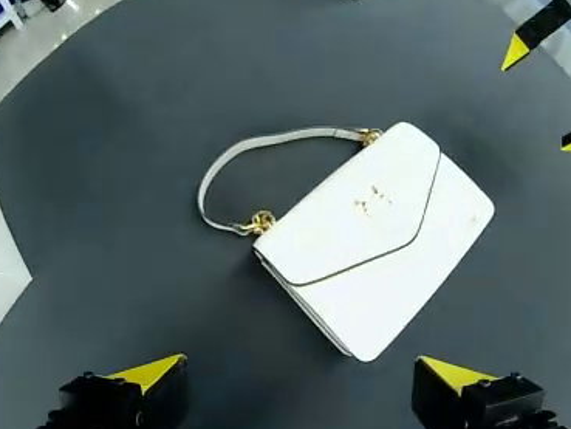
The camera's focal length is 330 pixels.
What distance is there between the bag near (373, 237) and the point at (514, 10)? No need to be exact.
roughly 73 cm
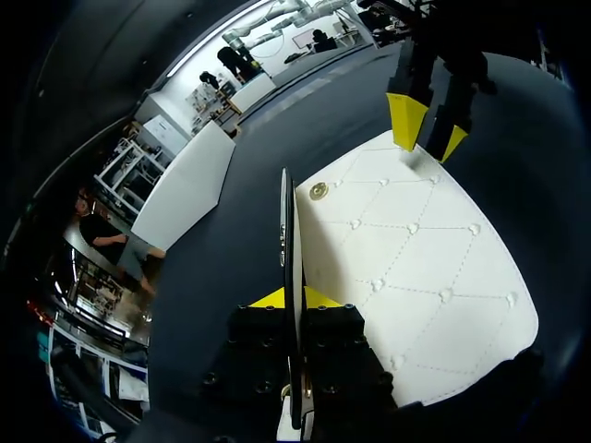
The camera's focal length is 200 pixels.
What distance is there between the point at (188, 75) and the point at (221, 71)? No need to be exact.
roughly 93 cm
